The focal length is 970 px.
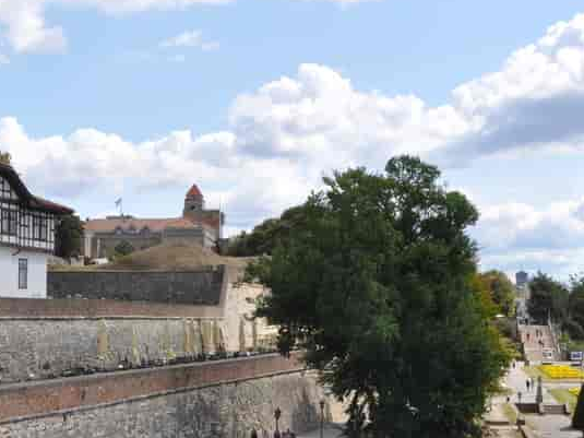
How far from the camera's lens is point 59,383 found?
26251 millimetres

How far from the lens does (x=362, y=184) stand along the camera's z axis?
108 ft

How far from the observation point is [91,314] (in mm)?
38991

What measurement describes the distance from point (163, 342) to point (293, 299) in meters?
14.2

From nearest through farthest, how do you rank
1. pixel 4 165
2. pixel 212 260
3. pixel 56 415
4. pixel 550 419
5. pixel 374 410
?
pixel 56 415 < pixel 374 410 < pixel 4 165 < pixel 550 419 < pixel 212 260

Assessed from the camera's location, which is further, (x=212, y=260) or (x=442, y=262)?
(x=212, y=260)

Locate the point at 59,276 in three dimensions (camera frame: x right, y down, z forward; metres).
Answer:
(-13.67, 3.41, 56.84)

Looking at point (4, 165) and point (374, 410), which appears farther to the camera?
point (4, 165)

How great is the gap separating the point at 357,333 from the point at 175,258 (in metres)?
47.1

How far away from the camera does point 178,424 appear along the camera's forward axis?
1323 inches

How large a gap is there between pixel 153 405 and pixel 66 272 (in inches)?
1072

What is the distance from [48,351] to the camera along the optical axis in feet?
117

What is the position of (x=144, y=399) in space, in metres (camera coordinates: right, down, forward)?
(-4.76, 5.81, 31.23)

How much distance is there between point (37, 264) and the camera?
4409 cm

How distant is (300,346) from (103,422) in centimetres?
950

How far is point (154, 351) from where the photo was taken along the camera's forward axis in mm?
45210

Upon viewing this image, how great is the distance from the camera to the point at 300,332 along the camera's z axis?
3477 centimetres

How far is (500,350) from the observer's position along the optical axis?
34225mm

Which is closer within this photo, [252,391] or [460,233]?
[460,233]

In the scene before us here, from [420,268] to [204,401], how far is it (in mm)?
9752

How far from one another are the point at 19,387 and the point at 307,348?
13.4 meters

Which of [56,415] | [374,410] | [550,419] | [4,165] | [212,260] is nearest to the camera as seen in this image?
[56,415]

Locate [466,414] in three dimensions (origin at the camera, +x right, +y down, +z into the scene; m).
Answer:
(5.62, 6.32, 31.60)
